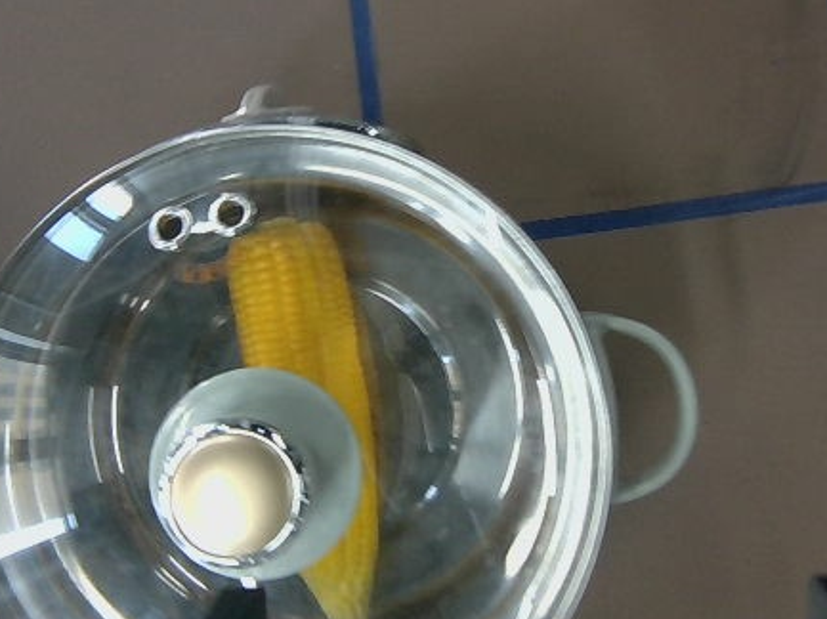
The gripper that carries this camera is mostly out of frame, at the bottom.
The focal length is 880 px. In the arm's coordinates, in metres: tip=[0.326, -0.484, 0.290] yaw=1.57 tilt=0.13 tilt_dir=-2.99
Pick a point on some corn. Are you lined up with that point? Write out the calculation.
Corn: pixel (293, 300)
Spot straight below the gripper: (507, 434)
Offset right in the picture ≈ -0.085 m
Offset up in the picture ≈ 0.056 m
Picture right, in the arm's axes = (cos(yaw), sin(yaw)) = (cos(1.57), sin(1.57)) = (0.001, 1.000)
Picture up, in the arm's axes = (-sin(yaw), cos(yaw)) = (-1.000, 0.001)
Move = offset right · picture right + offset up · picture up = -0.085 · (0.001, 1.000) + 0.056 · (-1.000, 0.001) = (-0.056, -0.085) m
Goal = tip + move = (0.326, -0.484) + (-0.056, -0.085) = (0.270, -0.569) m
Length of the move = √((-0.056)² + (-0.085)²) = 0.102 m
Lined up (within 0.02 m)? 0.102 ≥ 0.02, so no
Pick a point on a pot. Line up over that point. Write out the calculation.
Pot: pixel (161, 329)
Spot straight below the gripper: (507, 434)
Offset right in the picture ≈ -0.141 m
Offset up in the picture ≈ 0.045 m
Picture right, in the arm's axes = (cos(yaw), sin(yaw)) = (cos(1.57), sin(1.57)) = (0.001, 1.000)
Picture up, in the arm's axes = (-sin(yaw), cos(yaw)) = (-1.000, 0.001)
Move = offset right · picture right + offset up · picture up = -0.141 · (0.001, 1.000) + 0.045 · (-1.000, 0.001) = (-0.045, -0.141) m
Goal = tip + move = (0.326, -0.484) + (-0.045, -0.141) = (0.281, -0.625) m
Length of the move = √((-0.045)² + (-0.141)²) = 0.148 m
Lined up already (within 0.02 m)? 0.148 ≥ 0.02, so no
